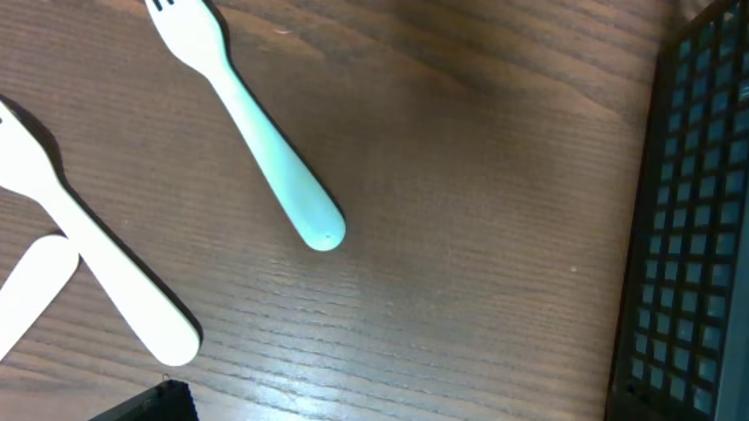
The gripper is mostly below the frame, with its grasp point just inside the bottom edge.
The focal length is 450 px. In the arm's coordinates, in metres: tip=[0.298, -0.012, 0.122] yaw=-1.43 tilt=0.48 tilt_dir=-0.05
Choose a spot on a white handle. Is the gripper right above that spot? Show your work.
White handle: pixel (43, 270)
Spot straight below the gripper: (367, 318)
Error right in the image: about -0.155 m
Error up in the image: about 0.023 m
Image right, in the arm's axes = (cos(yaw), sin(yaw)) = (cos(-1.43), sin(-1.43)) = (0.140, -0.990)
Image up, in the arm's axes = (-sin(yaw), cos(yaw)) = (0.990, 0.140)
Move = error right * image right + error up * image up = -0.155 * (0.140, -0.990) + 0.023 * (0.990, 0.140) = (0.001, 0.157) m
Target = tip + move = (0.298, -0.012) + (0.001, 0.157) = (0.299, 0.145) m
Distance to move = sqrt(0.001^2 + 0.157^2) = 0.157 m
Lined up (within 0.02 m)? 0.157 >= 0.02, so no
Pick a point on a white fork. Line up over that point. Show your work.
White fork: pixel (10, 153)
Spot straight below the gripper: (367, 318)
Error right in the image: about -0.168 m
Error up in the image: about 0.077 m
Image right, in the arm's axes = (cos(yaw), sin(yaw)) = (cos(-1.43), sin(-1.43)) = (0.140, -0.990)
Image up, in the arm's axes = (-sin(yaw), cos(yaw)) = (0.990, 0.140)
Move = error right * image right + error up * image up = -0.168 * (0.140, -0.990) + 0.077 * (0.990, 0.140) = (0.053, 0.177) m
Target = tip + move = (0.298, -0.012) + (0.053, 0.177) = (0.351, 0.165) m
Distance to move = sqrt(0.053^2 + 0.177^2) = 0.185 m
Lined up to begin with (within 0.02 m)? 0.185 >= 0.02, so no
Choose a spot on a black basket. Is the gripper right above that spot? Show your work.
Black basket: pixel (726, 352)
Spot straight below the gripper: (367, 318)
Error right in the image: about 0.126 m
Error up in the image: about -0.001 m
Image right, in the arm's axes = (cos(yaw), sin(yaw)) = (cos(-1.43), sin(-1.43)) = (0.140, -0.990)
Image up, in the arm's axes = (-sin(yaw), cos(yaw)) = (0.990, 0.140)
Move = error right * image right + error up * image up = 0.126 * (0.140, -0.990) + (-0.001) * (0.990, 0.140) = (0.017, -0.125) m
Target = tip + move = (0.298, -0.012) + (0.017, -0.125) = (0.315, -0.137) m
Distance to move = sqrt(0.017^2 + (-0.125)^2) = 0.126 m
Lined up (within 0.02 m)? 0.126 >= 0.02, so no
